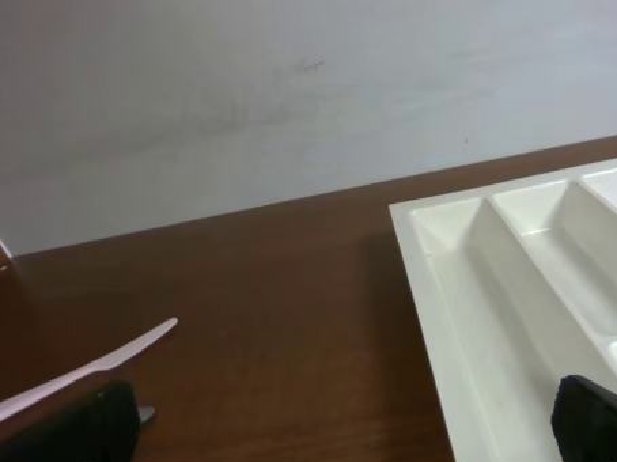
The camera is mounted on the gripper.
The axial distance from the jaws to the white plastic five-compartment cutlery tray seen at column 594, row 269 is 24.9 cm.
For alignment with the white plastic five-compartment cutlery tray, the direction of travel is right.
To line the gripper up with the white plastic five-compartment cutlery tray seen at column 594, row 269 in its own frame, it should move 20.4 cm to the right and 10.7 cm down.
